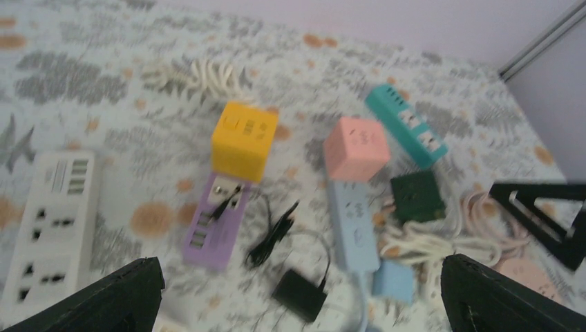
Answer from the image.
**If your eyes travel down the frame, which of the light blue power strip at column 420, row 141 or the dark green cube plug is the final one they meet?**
the dark green cube plug

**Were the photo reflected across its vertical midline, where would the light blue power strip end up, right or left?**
left

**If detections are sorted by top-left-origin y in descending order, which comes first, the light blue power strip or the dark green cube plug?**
the dark green cube plug

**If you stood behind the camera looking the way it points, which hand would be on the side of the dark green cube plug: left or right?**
right

